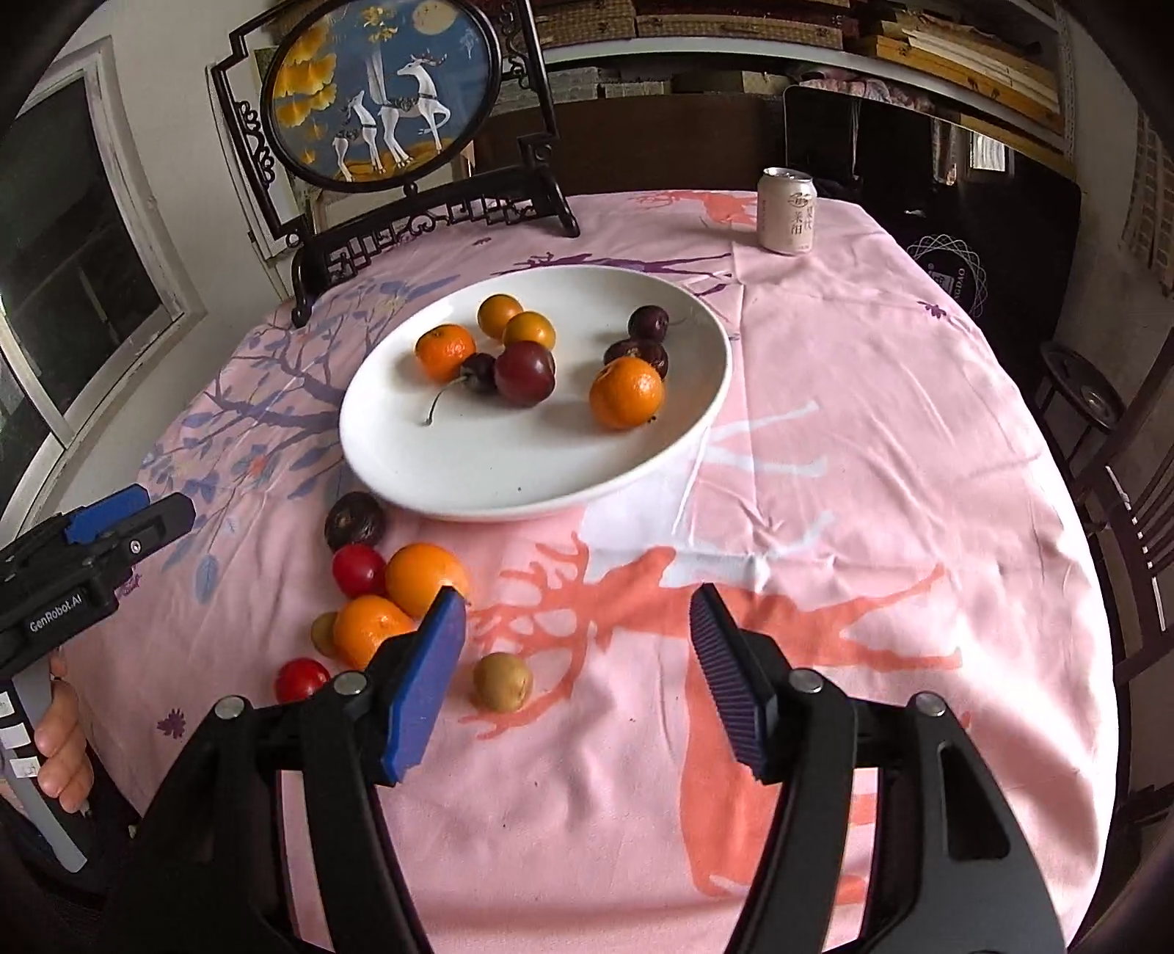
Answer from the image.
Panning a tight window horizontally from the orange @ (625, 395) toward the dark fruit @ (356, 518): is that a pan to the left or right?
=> left
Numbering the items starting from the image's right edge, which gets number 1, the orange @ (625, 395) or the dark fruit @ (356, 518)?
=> the orange
